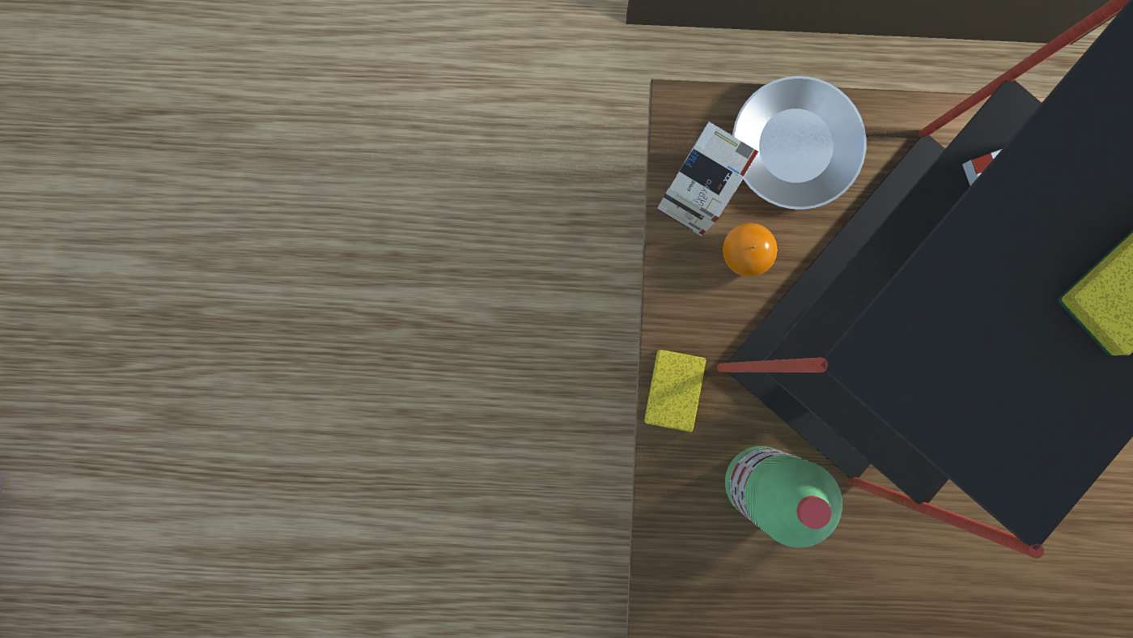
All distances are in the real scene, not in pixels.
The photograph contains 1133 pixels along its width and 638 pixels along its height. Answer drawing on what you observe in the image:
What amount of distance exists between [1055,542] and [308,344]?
125.5 centimetres

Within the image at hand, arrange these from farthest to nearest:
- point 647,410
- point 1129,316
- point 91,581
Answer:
point 91,581
point 647,410
point 1129,316

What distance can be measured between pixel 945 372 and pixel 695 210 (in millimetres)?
478

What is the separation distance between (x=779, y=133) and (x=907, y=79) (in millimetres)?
771

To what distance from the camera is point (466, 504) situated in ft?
6.770

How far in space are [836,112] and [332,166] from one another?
0.995m

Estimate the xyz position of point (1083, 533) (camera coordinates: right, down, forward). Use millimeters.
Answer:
(624, 259, 1421)

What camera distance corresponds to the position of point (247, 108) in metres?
2.095

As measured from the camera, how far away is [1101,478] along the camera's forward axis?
1.424 meters

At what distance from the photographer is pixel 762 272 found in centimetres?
139.8

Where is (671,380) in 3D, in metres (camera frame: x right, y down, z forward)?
(0.125, 0.073, 1.404)

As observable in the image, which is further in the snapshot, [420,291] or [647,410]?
[420,291]

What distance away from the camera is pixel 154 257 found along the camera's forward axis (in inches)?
82.01

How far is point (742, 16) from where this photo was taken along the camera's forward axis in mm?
2027

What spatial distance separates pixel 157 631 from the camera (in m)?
2.054

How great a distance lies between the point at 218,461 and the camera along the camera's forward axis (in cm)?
206.7

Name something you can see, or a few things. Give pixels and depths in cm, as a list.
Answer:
- bottle (784, 495): 115.6 cm
- box (707, 179): 127.2 cm

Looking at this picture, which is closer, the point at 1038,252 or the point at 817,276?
the point at 1038,252
